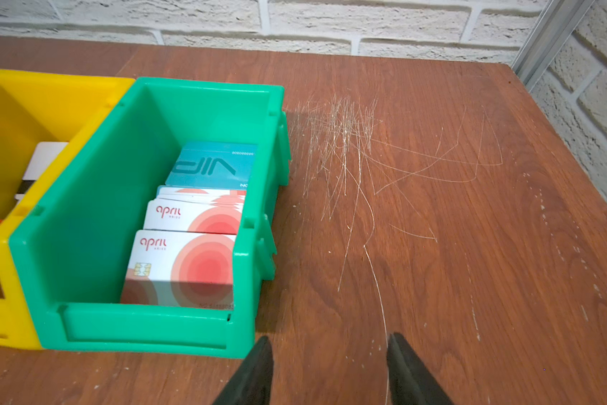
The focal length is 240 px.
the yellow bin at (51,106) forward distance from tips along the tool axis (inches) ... 6.3
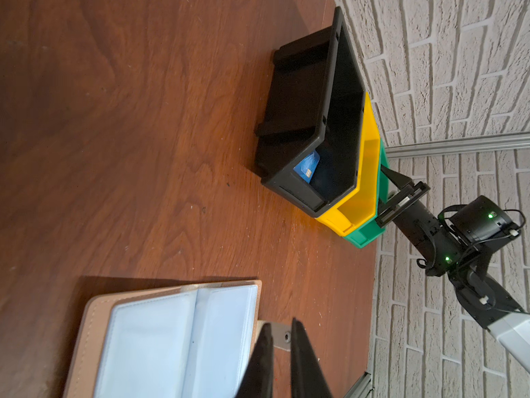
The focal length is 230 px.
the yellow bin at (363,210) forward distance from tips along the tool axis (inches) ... 11.1
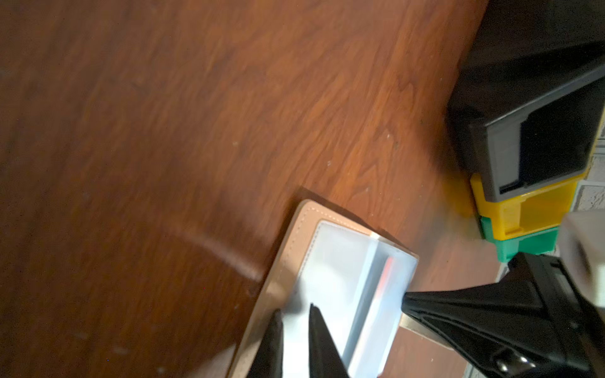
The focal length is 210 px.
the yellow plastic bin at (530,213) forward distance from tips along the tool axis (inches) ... 6.6
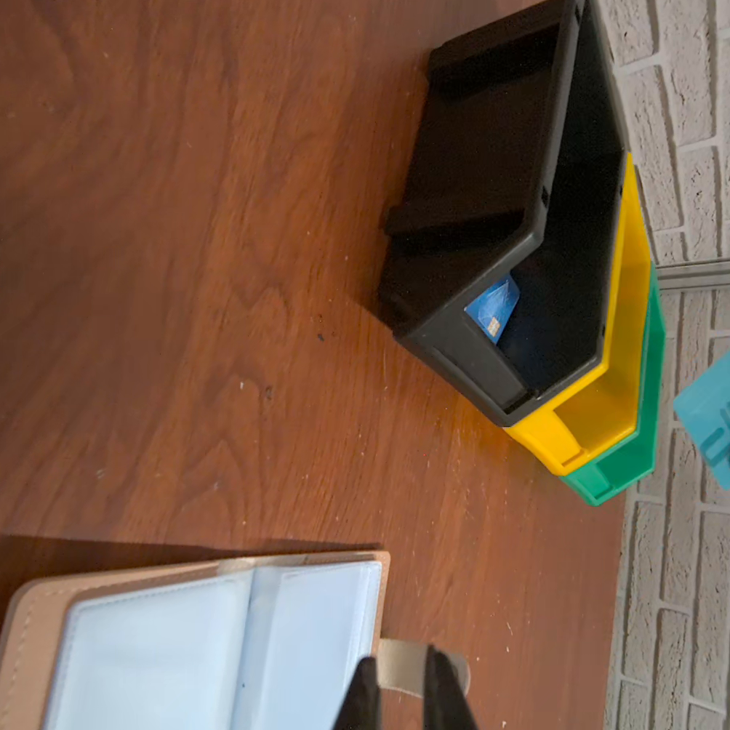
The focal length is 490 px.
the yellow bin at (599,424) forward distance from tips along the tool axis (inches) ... 10.6
